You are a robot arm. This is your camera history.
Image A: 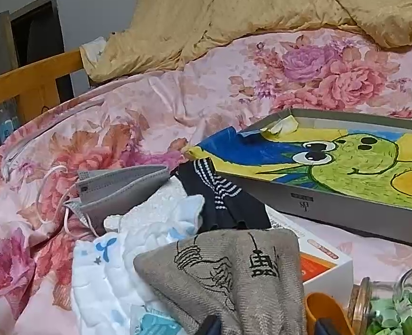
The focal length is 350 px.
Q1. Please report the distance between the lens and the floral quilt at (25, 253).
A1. 315 mm

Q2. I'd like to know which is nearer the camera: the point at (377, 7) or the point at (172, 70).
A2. the point at (377, 7)

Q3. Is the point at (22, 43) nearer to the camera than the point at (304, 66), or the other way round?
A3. the point at (304, 66)

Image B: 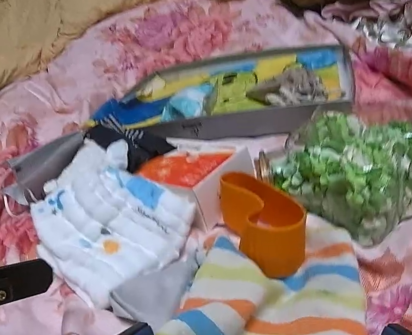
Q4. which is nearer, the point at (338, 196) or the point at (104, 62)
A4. the point at (338, 196)

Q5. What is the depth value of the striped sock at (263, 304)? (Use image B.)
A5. 186 mm

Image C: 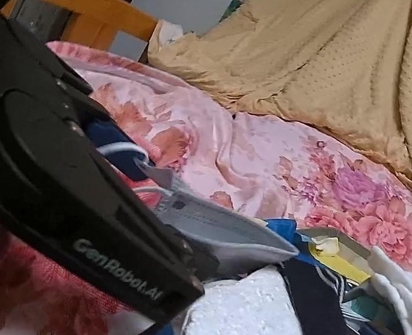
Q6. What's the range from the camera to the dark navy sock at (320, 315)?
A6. 174 mm

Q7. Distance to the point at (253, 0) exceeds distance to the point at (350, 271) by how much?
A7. 703 mm

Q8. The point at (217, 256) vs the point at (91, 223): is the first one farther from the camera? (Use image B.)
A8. nope

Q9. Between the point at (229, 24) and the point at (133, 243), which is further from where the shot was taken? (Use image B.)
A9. the point at (229, 24)

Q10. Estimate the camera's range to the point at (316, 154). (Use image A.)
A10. 469 mm

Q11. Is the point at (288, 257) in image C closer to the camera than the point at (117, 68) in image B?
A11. yep

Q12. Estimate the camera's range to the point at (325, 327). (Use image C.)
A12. 167 mm

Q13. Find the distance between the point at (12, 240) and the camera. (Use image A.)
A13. 322 mm

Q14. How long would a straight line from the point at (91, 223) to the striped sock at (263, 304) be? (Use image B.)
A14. 159 mm

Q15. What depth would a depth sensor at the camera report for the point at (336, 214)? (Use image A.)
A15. 300 mm

